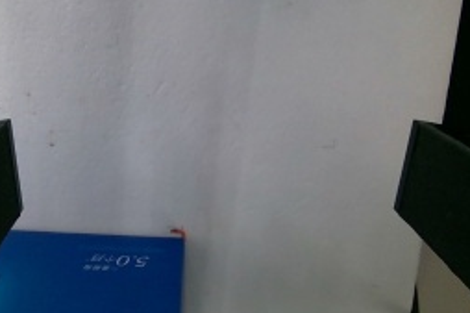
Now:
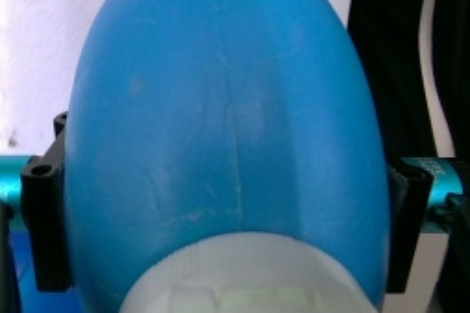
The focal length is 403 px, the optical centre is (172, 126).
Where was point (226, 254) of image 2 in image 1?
out of view
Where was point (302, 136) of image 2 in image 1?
out of view
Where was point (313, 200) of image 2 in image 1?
out of view
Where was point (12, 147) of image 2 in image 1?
out of view
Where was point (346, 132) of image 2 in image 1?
out of view
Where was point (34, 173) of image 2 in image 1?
on the gripper
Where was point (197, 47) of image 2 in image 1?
out of view
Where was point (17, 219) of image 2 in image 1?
on the gripper
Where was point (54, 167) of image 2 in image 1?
on the gripper
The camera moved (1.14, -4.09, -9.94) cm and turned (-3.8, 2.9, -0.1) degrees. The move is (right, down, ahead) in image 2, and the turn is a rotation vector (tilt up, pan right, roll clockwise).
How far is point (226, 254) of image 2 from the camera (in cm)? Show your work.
In image 1: out of view, so can't triangulate
Estimated depth ≈ 5.9 cm
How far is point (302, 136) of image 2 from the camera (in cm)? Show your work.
In image 1: out of view, so can't triangulate
Estimated depth ≈ 7.0 cm
